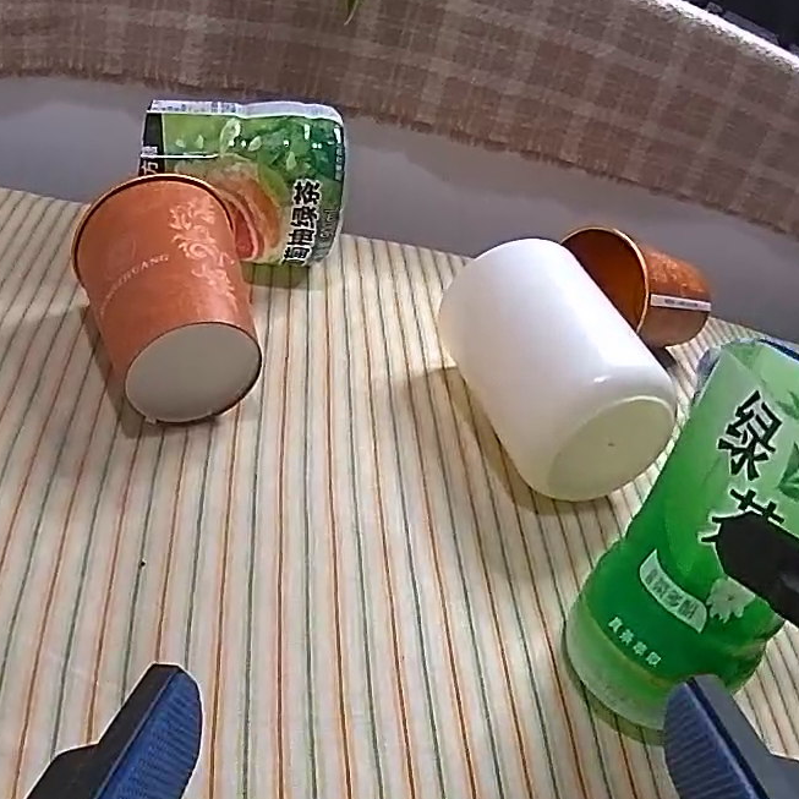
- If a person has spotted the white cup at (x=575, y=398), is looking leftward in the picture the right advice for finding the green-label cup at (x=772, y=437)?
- no
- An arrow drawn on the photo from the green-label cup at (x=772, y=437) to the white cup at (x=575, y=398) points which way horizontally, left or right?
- left
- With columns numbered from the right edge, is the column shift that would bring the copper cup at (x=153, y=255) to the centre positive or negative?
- negative
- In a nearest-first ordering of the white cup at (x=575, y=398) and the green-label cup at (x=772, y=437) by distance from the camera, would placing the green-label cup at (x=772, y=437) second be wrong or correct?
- wrong
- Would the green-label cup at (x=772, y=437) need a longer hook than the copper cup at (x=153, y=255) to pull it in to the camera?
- no
